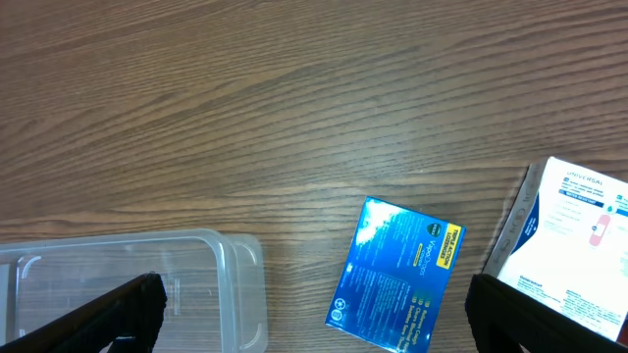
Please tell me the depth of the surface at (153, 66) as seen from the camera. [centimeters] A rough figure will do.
36 centimeters.
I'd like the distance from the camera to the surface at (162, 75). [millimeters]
357 millimeters.
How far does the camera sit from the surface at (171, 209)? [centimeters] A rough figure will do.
33 centimeters.
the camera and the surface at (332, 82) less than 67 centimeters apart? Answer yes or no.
Yes.
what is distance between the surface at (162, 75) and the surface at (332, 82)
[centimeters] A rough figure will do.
19 centimeters.
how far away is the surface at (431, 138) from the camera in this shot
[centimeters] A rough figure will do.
29 centimeters.
